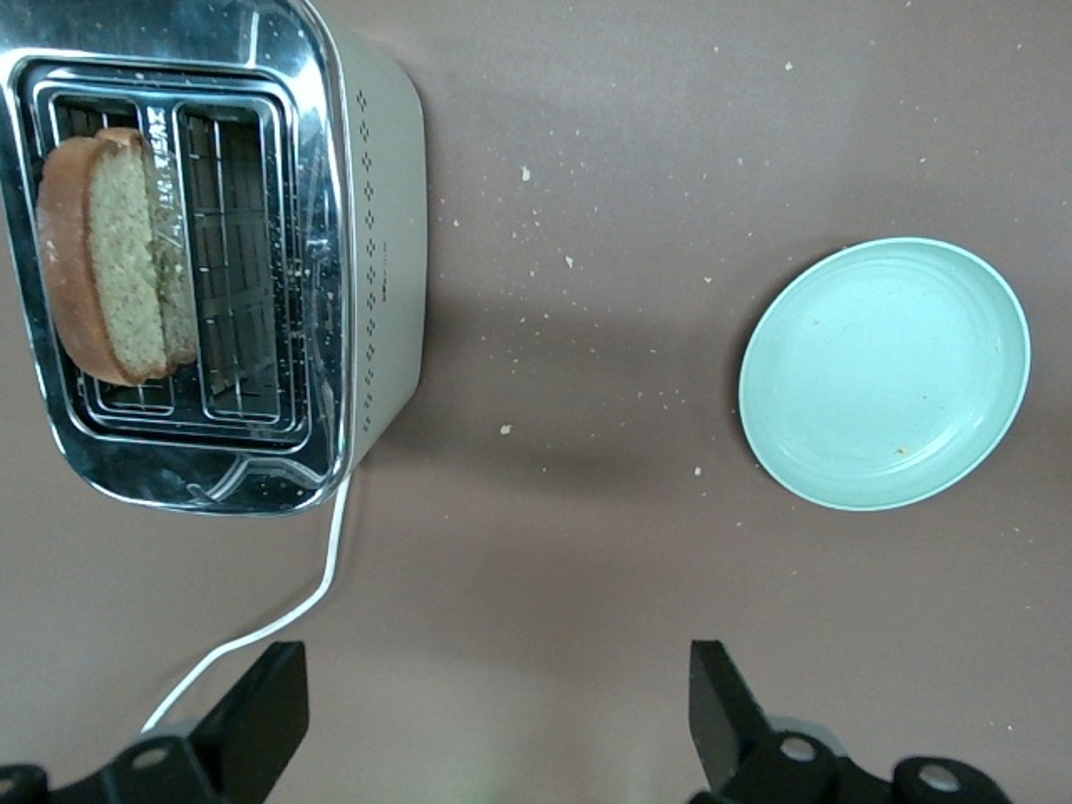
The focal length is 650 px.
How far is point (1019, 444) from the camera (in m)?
0.485
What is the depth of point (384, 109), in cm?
32.9
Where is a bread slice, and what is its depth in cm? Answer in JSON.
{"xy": [124, 319], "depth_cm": 26.4}
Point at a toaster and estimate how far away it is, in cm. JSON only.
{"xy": [280, 124], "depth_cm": 26.5}
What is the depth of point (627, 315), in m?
0.465
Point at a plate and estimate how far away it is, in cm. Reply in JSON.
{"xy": [888, 367], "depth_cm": 46.5}
